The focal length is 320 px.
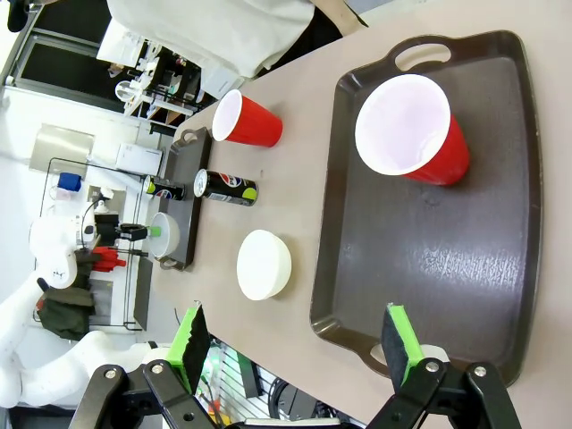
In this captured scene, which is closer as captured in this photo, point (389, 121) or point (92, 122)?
point (389, 121)

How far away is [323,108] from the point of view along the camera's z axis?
20.34 inches

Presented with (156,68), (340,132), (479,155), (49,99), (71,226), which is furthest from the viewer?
(49,99)

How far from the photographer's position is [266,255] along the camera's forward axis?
50.7 cm

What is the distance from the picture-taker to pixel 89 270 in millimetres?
4221

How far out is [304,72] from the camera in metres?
0.569

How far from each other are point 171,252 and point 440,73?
2.634ft

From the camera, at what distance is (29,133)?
10.790 ft

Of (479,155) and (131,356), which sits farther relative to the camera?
(131,356)

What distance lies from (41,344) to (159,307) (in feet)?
6.964

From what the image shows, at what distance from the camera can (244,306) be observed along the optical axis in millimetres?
610

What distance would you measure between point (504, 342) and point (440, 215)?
0.158 m

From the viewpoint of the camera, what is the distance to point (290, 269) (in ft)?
1.706

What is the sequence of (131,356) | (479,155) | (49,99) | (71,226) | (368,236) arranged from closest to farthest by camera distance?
(479,155)
(368,236)
(71,226)
(131,356)
(49,99)

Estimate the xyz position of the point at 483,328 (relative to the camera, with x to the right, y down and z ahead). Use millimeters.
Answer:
(199, 110, 282)

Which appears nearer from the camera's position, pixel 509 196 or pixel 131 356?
pixel 509 196

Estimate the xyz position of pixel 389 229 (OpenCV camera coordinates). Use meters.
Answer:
(0.123, 0.009, 0.391)

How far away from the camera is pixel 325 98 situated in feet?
1.690

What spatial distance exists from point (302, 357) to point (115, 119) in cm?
473.6

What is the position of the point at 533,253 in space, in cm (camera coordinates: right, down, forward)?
(23.1, 3.0, 24.8)

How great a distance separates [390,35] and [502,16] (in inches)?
7.13

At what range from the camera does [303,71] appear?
572 mm

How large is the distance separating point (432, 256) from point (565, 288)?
0.157 meters
